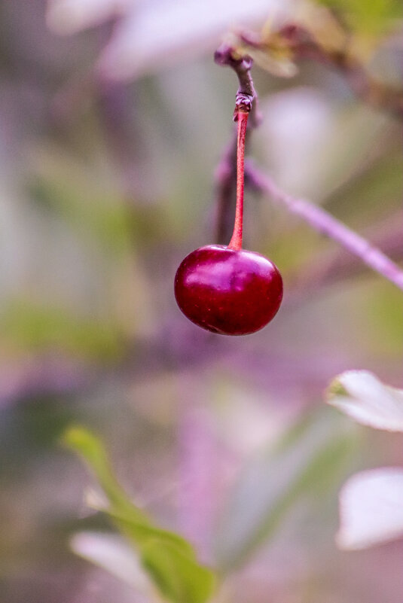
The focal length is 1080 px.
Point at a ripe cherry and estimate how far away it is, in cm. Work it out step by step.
Pixel: (229, 276)
Edges: (224, 333), (242, 114)
Apparent size = sqrt((242 - 224)**2 + (333 - 114)**2) = 220 px
Physical size ~ 2.6 cm
Depth = focal length * physical size / apparent size = 1080 * 2.6 / 220 = 12.8 cm
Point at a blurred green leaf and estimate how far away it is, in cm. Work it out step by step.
Pixel: (282, 485)
Edges: (218, 561), (343, 421)
Apparent size = sqrt((343 - 218)**2 + (561 - 421)**2) = 188 px
Physical size ~ 3.6 cm
Depth = focal length * physical size / apparent size = 1080 * 3.6 / 188 = 20.7 cm
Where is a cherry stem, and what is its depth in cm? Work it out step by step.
Pixel: (239, 181)
Edges: (236, 249), (242, 111)
Apparent size = sqrt((242 - 236)**2 + (249 - 111)**2) = 138 px
Physical size ~ 1.6 cm
Depth = focal length * physical size / apparent size = 1080 * 1.6 / 138 = 12.5 cm
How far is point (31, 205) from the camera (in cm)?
26.3
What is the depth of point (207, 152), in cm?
26.1
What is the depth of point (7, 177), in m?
0.257
